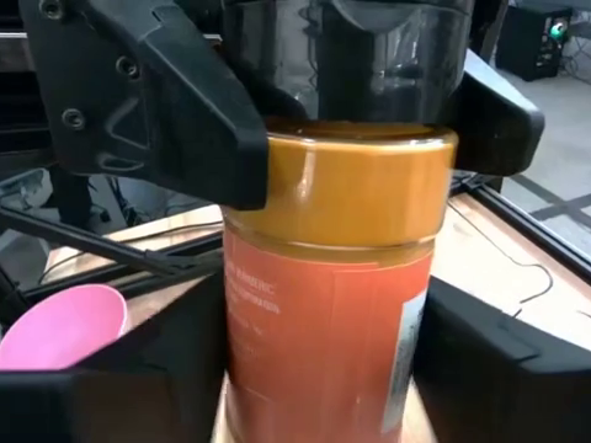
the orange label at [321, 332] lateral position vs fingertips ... left 4 mm
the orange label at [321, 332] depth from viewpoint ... 68 mm
